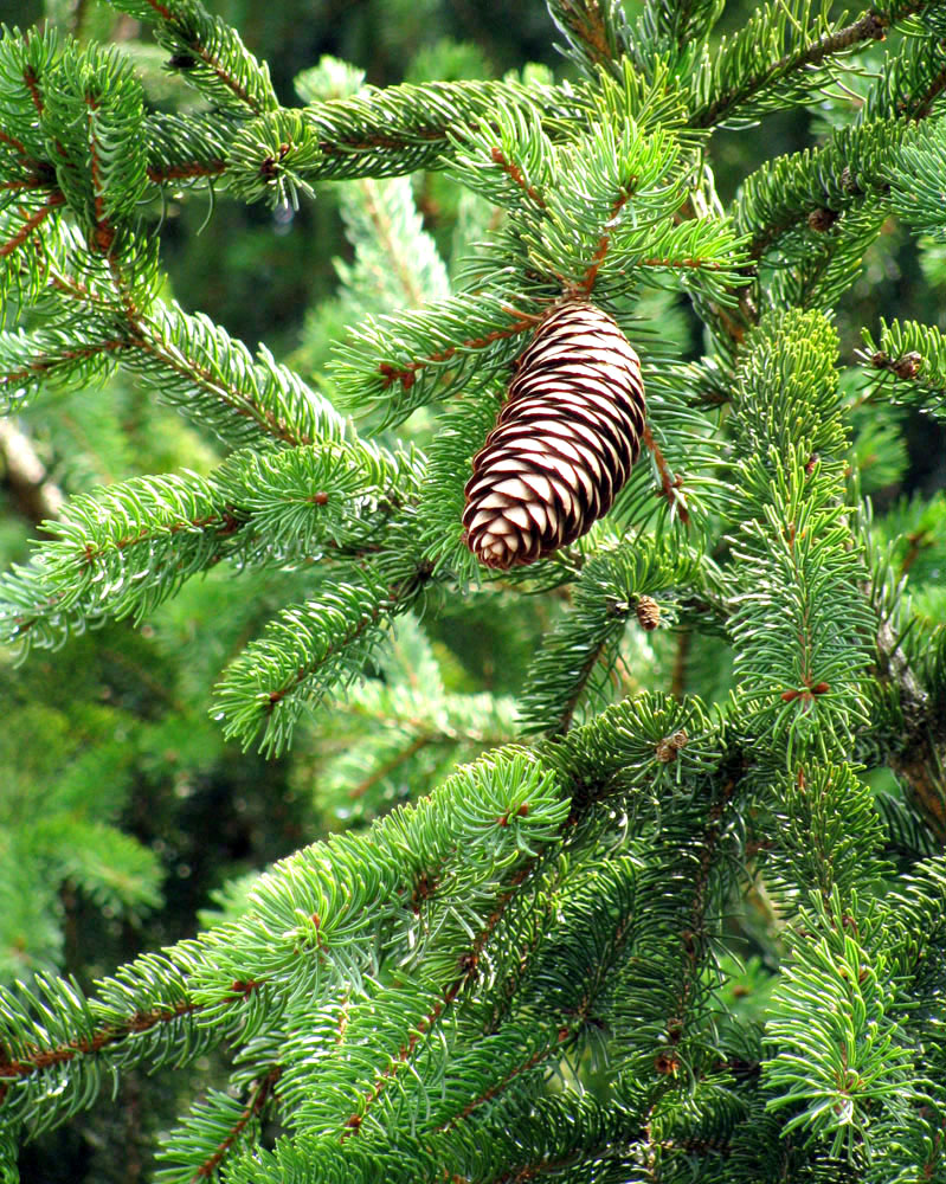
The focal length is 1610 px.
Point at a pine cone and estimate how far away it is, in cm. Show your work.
Pixel: (558, 439)
Edge pixels: (503, 570), (607, 316)
Size in pixels = √((607 − 503)² + (570 − 316)²) = 274 px
Actual size ≈ 10.2 cm
Distance from the camera = focal length × actual size / size in pixels = 1610 × 10.2 / 274 = 59.9 cm
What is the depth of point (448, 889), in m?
0.609
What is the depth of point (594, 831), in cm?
65.4
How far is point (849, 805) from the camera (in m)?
0.612
